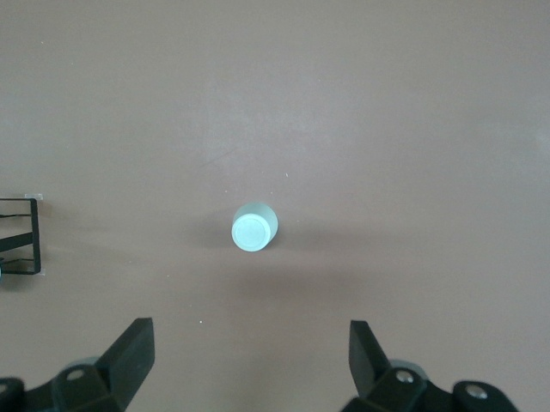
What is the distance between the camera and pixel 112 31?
1.751 feet

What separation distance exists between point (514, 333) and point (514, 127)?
35.9 centimetres

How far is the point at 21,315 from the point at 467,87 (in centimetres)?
86.2

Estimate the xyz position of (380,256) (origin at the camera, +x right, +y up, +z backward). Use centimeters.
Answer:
(17.7, -8.4, -57.1)

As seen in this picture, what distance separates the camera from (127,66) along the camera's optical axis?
1.770 ft

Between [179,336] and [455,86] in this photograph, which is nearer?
[455,86]

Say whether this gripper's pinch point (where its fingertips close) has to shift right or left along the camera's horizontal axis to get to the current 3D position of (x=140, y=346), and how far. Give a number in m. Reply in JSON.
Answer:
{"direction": "left", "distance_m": 0.045}

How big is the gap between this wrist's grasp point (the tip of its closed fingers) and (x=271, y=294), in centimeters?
42.7

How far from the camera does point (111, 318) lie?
58.9 cm

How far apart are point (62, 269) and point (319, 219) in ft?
1.502

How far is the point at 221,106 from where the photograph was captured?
0.546 m

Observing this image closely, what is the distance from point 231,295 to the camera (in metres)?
0.582

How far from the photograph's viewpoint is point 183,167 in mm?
557

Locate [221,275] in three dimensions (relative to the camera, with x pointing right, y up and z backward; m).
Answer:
(-0.097, -0.118, -0.578)

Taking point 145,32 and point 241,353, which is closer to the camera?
point 145,32

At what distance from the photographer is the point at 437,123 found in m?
0.545

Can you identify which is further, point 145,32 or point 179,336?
point 179,336

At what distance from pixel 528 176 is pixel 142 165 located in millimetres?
650

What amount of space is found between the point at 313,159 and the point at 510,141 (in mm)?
330

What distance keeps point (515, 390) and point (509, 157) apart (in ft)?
1.376

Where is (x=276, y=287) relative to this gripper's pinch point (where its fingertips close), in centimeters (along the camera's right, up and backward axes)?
(0.9, -7.9, -41.5)

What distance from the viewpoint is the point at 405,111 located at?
1.783 feet

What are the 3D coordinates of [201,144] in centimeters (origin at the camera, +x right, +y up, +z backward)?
(-12.6, 10.4, -55.3)

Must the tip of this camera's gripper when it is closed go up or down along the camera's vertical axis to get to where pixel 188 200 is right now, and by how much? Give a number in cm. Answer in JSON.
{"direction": "up", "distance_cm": 7.1}

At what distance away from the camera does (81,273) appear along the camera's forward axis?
0.580 m
